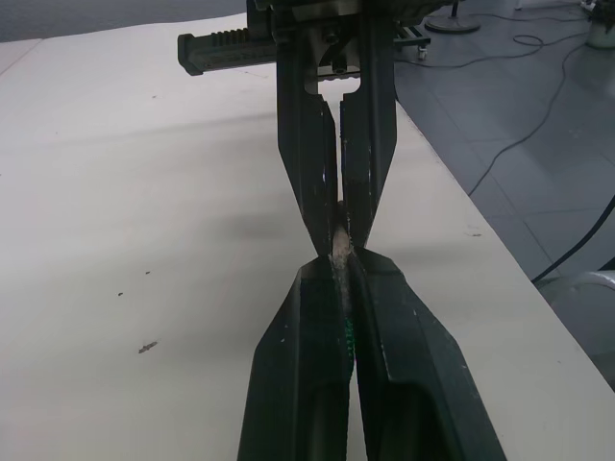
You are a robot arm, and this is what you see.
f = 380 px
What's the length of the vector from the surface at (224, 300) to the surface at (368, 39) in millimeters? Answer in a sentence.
That's roughly 117 mm.

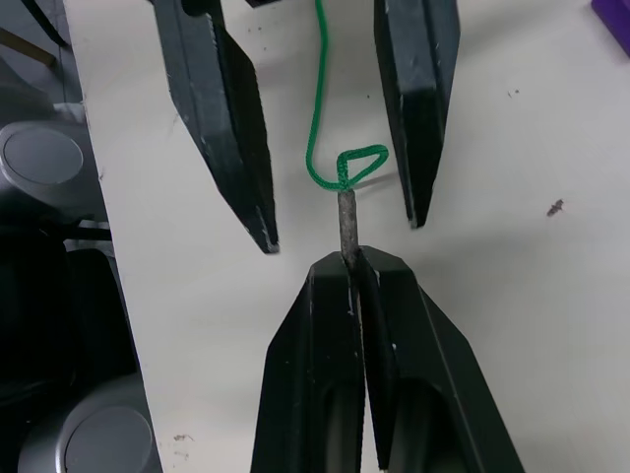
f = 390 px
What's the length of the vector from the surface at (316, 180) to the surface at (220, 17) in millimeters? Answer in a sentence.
That's roughly 69 mm.

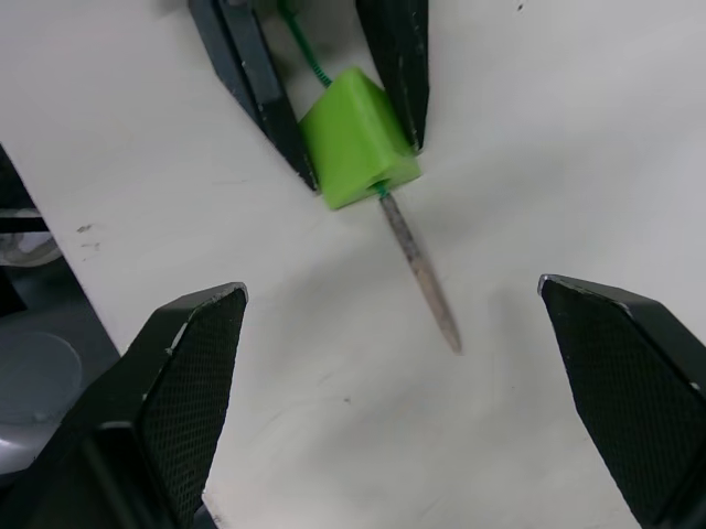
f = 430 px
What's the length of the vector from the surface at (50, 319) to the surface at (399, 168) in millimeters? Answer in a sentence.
That's roughly 258 mm.

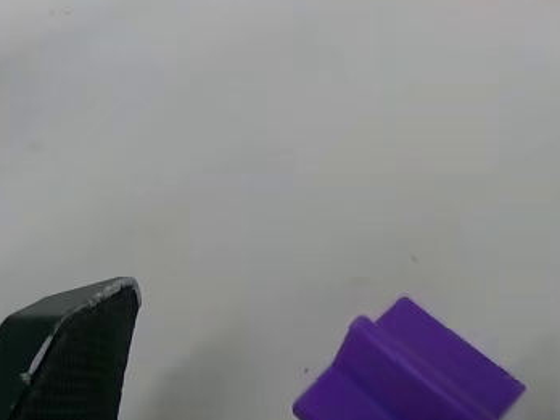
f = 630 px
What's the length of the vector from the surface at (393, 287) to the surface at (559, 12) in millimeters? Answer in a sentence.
That's roughly 141 mm.

